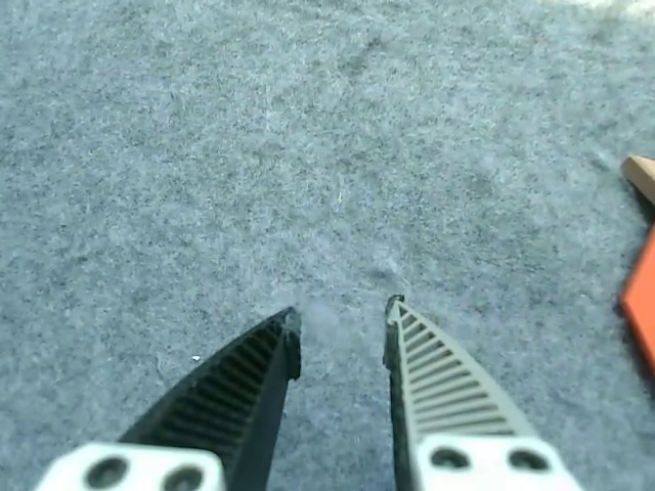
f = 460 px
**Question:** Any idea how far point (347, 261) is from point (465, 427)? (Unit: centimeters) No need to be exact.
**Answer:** 9cm

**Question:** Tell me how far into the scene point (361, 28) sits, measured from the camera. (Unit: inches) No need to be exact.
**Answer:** 7in

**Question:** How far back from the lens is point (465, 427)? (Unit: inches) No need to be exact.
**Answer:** 3in

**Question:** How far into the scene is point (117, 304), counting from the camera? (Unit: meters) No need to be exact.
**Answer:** 0.17m

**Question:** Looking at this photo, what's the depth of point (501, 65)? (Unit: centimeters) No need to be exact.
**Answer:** 17cm

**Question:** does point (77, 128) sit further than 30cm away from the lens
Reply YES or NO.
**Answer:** NO

